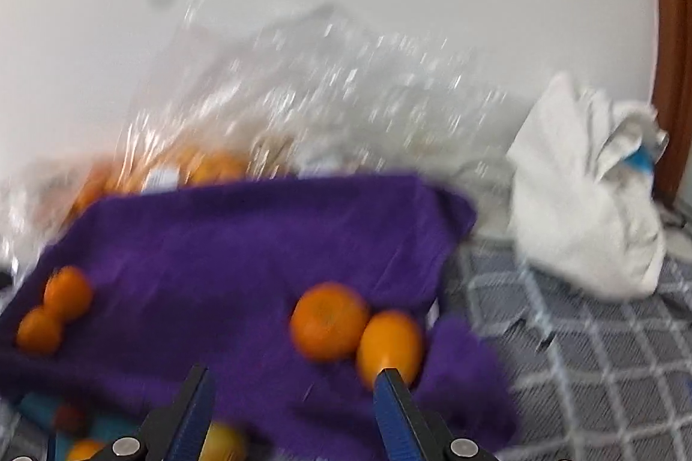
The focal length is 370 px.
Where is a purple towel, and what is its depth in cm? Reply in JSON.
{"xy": [200, 275], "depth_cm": 28.2}
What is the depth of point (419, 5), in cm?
29.4
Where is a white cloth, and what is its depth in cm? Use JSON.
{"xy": [584, 218], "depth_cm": 17.5}
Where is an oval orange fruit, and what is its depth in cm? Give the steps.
Pixel: (391, 343)
Opposite edges: (357, 350), (423, 350)
Apparent size = 423 - 357 = 66 px
Physical size ≈ 3.3 cm
Depth = focal length × physical size / apparent size = 370 × 3.3 / 66 = 18.5 cm
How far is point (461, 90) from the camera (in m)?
0.313
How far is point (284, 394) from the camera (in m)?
0.192
